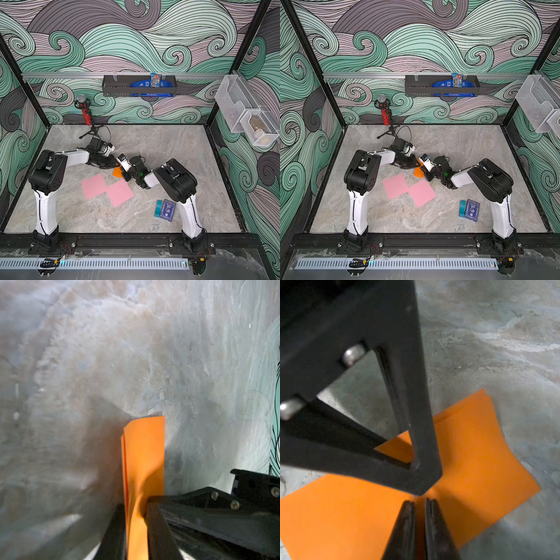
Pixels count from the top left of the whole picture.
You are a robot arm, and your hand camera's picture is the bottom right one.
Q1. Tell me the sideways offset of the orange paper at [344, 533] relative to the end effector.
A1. 3.4 cm left

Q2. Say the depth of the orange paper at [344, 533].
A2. 9.1 cm

